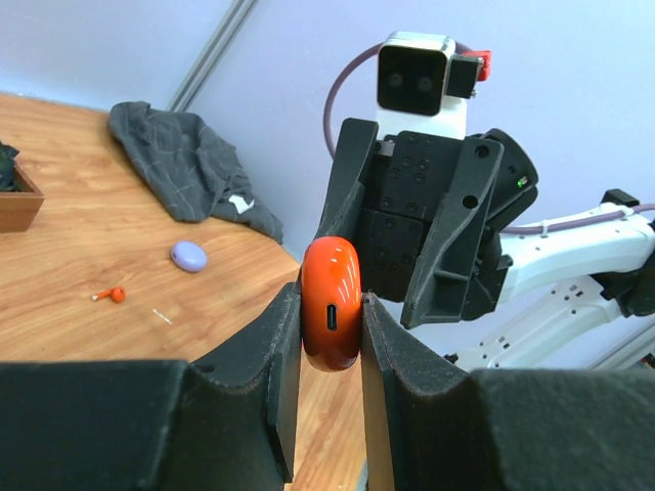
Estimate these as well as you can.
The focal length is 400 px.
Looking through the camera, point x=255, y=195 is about 833 millimetres away.
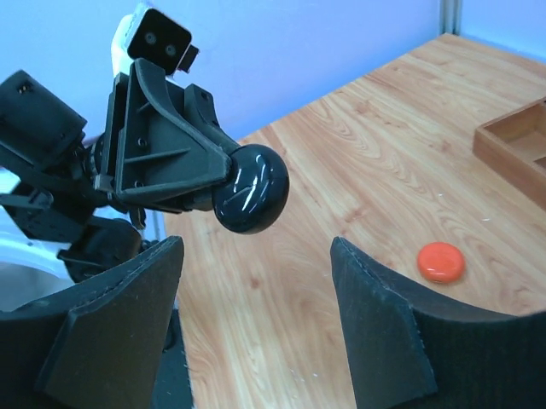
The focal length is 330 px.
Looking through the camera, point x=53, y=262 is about 382 millimetres away.
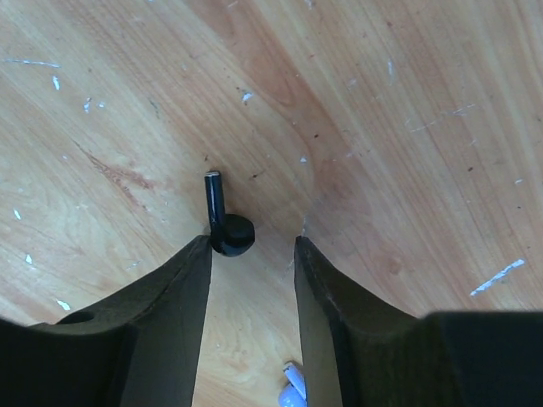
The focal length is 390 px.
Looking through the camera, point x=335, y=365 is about 62 millimetres away.
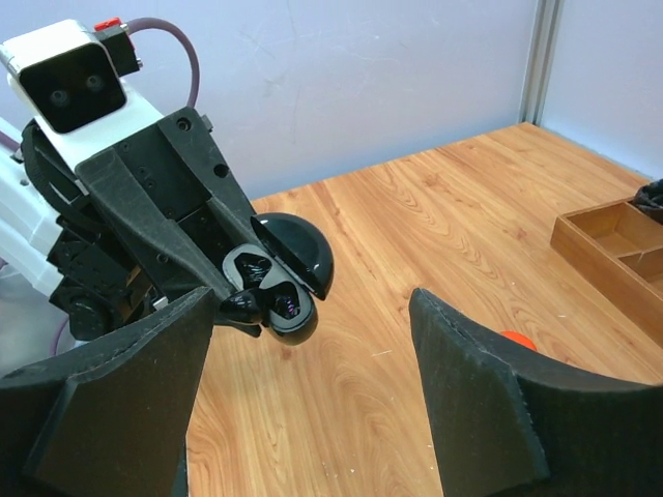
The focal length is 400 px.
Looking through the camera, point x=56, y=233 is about 311 millimetres away.
